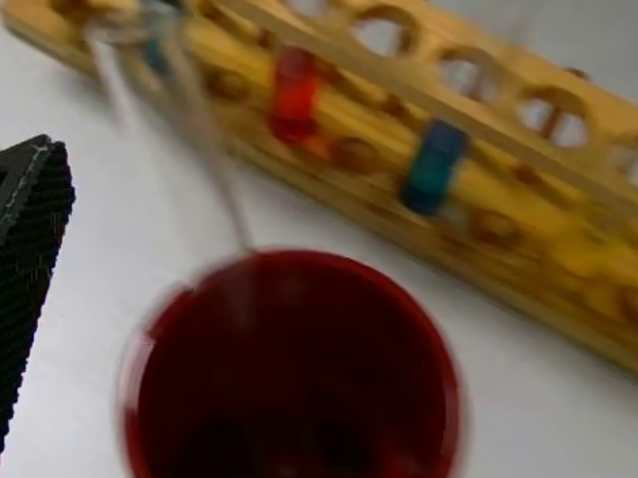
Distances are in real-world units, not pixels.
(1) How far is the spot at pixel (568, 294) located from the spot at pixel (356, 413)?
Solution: About 9.4 centimetres.
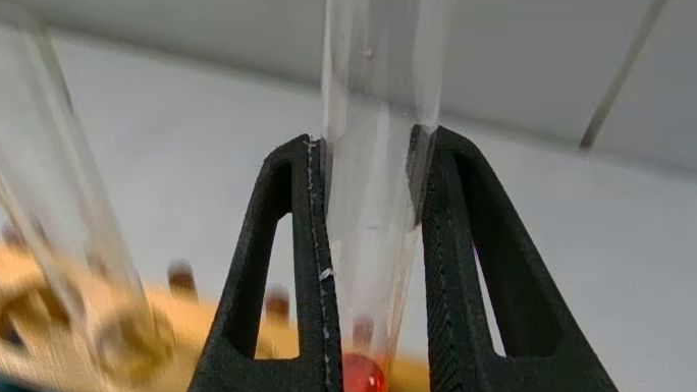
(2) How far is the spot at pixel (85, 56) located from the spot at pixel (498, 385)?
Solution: About 35.5 centimetres.
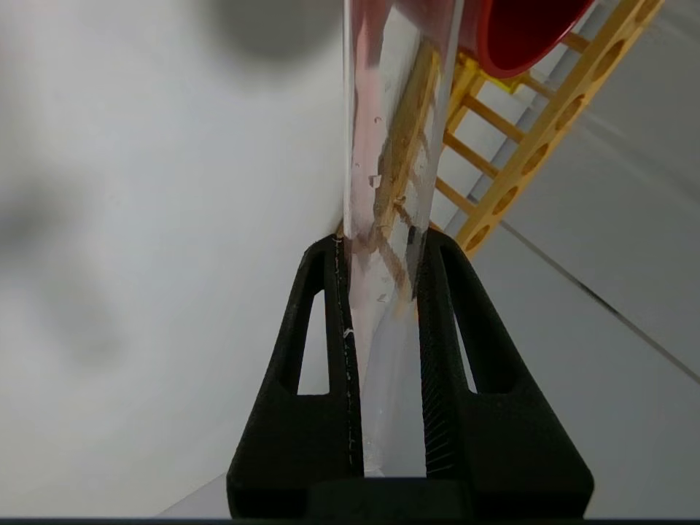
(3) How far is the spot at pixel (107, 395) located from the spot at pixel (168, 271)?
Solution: About 10.1 centimetres.
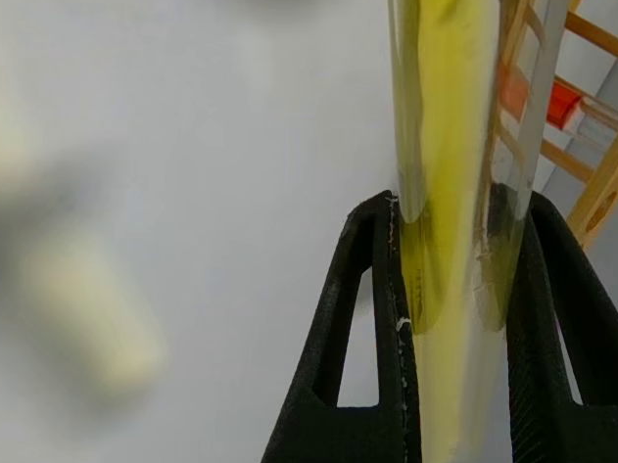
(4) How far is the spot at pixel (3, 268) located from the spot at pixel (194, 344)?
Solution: About 10.3 centimetres.
